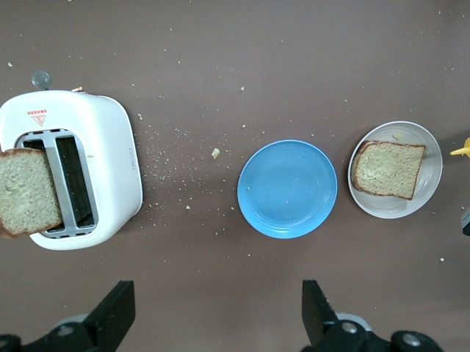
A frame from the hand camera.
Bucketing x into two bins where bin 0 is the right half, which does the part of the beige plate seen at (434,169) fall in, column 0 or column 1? column 0
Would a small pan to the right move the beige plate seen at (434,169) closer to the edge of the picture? no
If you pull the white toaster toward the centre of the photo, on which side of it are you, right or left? right
